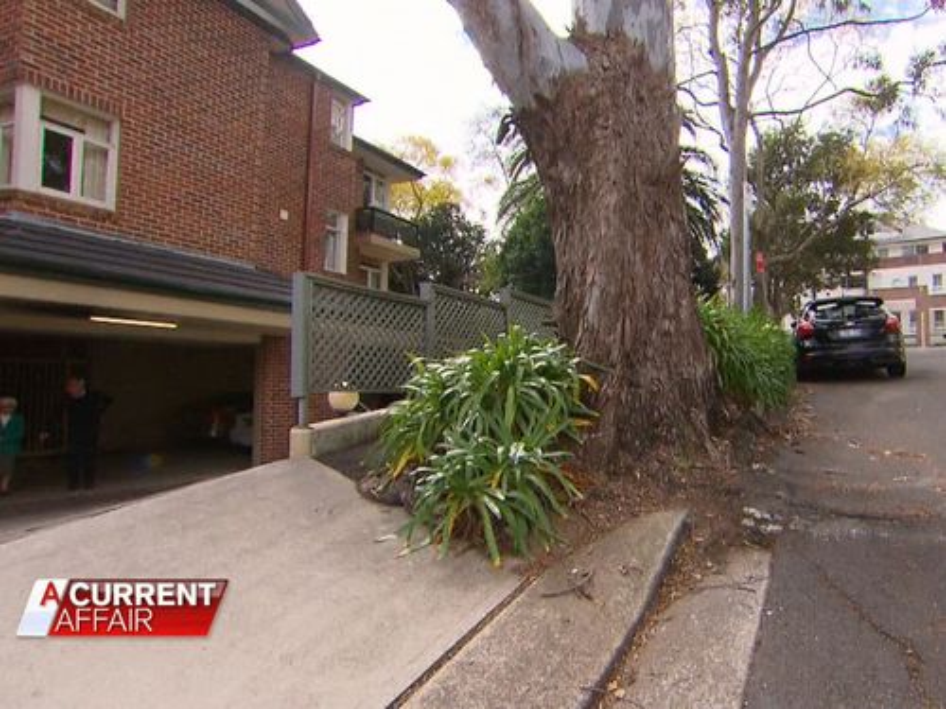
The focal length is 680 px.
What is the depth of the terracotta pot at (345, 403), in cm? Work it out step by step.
Edge pixels: (327, 400), (359, 400)
True size ~ 27.4 cm
Size in the image = 359 - 327 = 32 px
Depth = focal length * true size / size in the image = 680 * 27.4 / 32 = 582.2 cm
